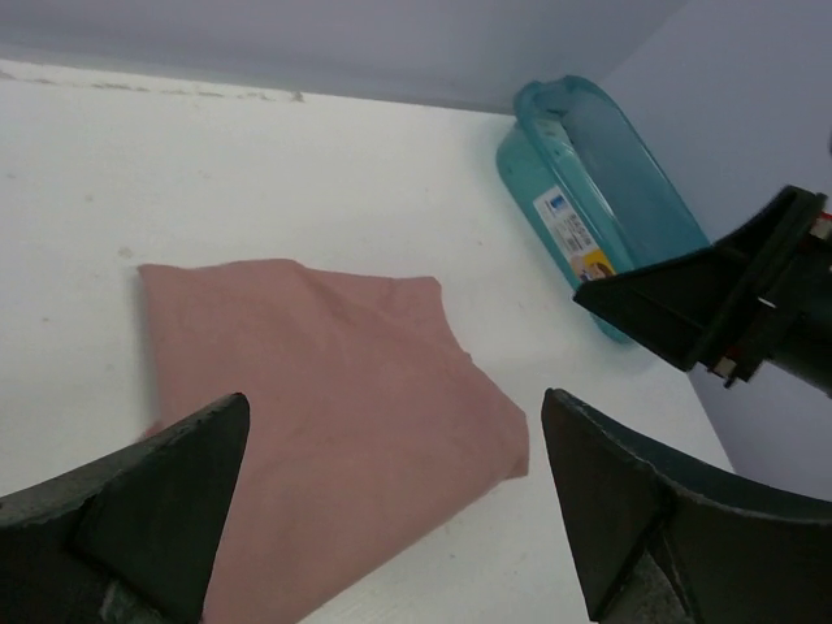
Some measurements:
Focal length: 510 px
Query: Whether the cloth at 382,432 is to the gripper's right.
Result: No.
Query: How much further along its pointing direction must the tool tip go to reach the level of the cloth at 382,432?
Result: 11.1 cm.
